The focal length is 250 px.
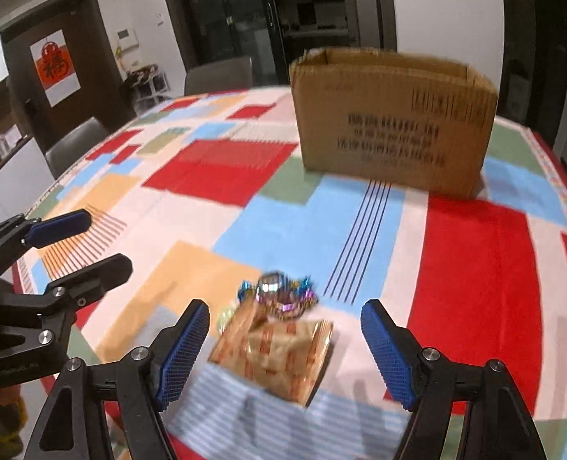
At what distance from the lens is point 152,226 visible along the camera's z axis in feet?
1.079

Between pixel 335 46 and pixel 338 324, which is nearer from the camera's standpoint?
pixel 338 324

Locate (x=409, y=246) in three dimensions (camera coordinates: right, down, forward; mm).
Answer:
(127, 17, 235)

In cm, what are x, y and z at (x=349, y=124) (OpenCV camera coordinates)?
(7.4, -12.0, 26.3)

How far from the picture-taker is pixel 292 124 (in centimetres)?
47.5

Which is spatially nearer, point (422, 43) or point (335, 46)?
point (422, 43)

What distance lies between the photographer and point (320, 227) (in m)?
0.272

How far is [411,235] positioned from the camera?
243 mm

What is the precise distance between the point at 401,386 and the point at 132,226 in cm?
38.7

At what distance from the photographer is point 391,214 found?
268mm

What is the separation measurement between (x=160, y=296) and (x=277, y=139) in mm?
329

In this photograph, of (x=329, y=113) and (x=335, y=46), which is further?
(x=335, y=46)

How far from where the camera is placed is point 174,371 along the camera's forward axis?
73 millimetres

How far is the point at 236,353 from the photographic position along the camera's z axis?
0.167m

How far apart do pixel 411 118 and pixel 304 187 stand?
16.2 centimetres

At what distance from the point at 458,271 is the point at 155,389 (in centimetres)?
25.4

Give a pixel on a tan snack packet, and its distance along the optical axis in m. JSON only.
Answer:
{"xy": [278, 355], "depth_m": 0.161}

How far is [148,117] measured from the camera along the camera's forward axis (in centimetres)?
82.3
